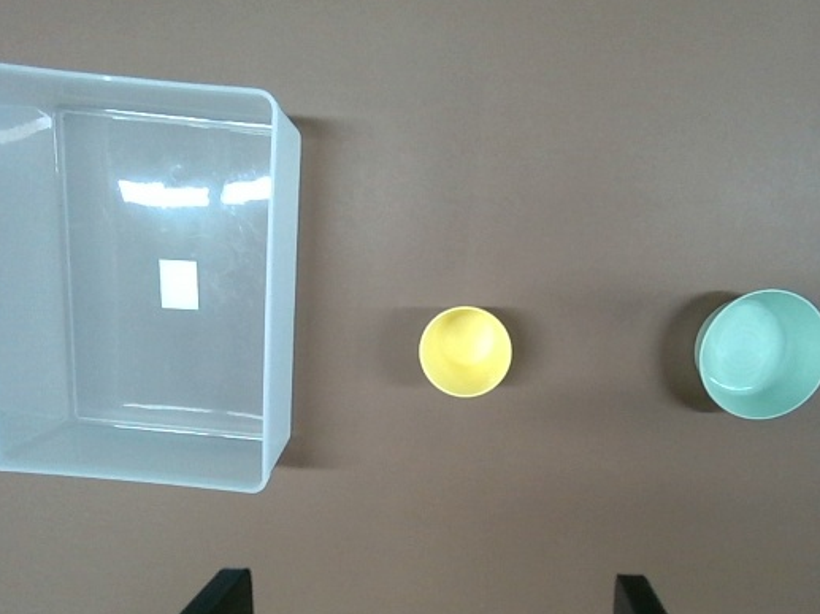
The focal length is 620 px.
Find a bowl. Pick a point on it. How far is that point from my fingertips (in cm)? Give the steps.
Where the fingertips would meet: pixel (434, 608), depth ≈ 16.4 cm
Bowl: pixel (762, 354), depth ≈ 60.0 cm
Ahead = object depth - fingertip depth = 60.0 - 16.4 = 43.6 cm
Right of the fingertips ≈ 29.4 cm
Down from the fingertips ≈ -8.4 cm
Straight-line distance = sqrt(ahead^2 + right^2 + down^2) = sqrt(43.6^2 + 29.4^2 + (-8.4)^2) = 53.3 cm
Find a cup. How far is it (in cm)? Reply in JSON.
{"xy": [465, 351], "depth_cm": 59.3}
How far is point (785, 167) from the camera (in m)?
0.564
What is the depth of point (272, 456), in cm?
54.8
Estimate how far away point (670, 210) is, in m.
0.572
